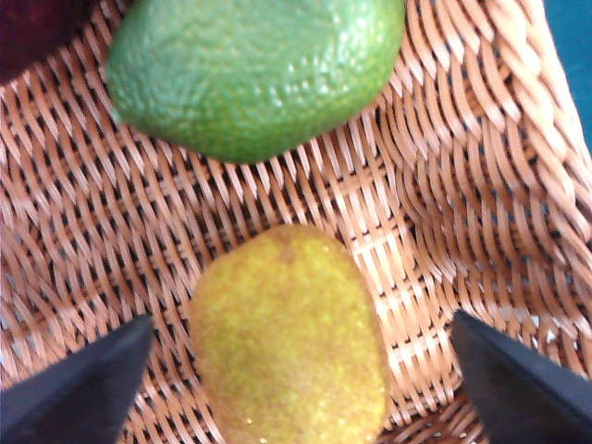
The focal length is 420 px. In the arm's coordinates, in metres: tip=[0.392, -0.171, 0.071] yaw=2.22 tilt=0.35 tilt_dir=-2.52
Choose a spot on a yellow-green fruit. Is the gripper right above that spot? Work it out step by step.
Yellow-green fruit: at (291, 338)
Where the gripper would land: (306, 323)
Offset right in the picture ≈ -0.004 m
Offset up in the picture ≈ -0.002 m
Picture right, in the arm's axes = (cos(yaw), sin(yaw)) = (cos(2.22), sin(2.22)) = (-0.605, 0.797)
Picture up, in the arm's axes = (-sin(yaw), cos(yaw)) = (-0.797, -0.605)
Move = offset right · picture right + offset up · picture up = -0.004 · (-0.605, 0.797) + (-0.002) · (-0.797, -0.605) = (0.004, -0.002) m
Goal = tip + move = (0.392, -0.171) + (0.004, -0.002) = (0.396, -0.173) m
Distance to move = √(0.004² + (-0.002)²) = 0.004 m
Lined up (within 0.02 m)? 0.004 < 0.02, so yes
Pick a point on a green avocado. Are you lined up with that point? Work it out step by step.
Green avocado: at (254, 69)
Where the gripper would land: (306, 323)
Offset right in the picture ≈ -0.012 m
Offset up in the picture ≈ 0.067 m
Picture right, in the arm's axes = (cos(yaw), sin(yaw)) = (cos(2.22), sin(2.22)) = (-0.605, 0.797)
Picture up, in the arm's axes = (-sin(yaw), cos(yaw)) = (-0.797, -0.605)
Move = offset right · picture right + offset up · picture up = -0.012 · (-0.605, 0.797) + 0.067 · (-0.797, -0.605) = (-0.046, -0.050) m
Goal = tip + move = (0.392, -0.171) + (-0.046, -0.050) = (0.346, -0.221) m
Distance to move = √((-0.046)² + (-0.050)²) = 0.068 m
Lined up (within 0.02 m)? 0.068 ≥ 0.02, so no
